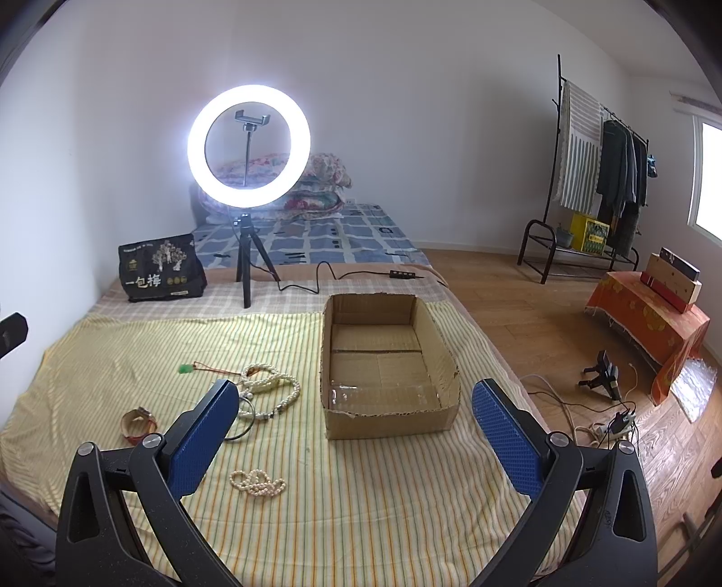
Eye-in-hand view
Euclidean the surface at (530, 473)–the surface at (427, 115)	193.7 cm
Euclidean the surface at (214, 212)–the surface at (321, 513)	133.5 cm
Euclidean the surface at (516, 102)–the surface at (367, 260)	183.6 cm
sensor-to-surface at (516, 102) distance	139.2 cm
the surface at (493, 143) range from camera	156.9 cm
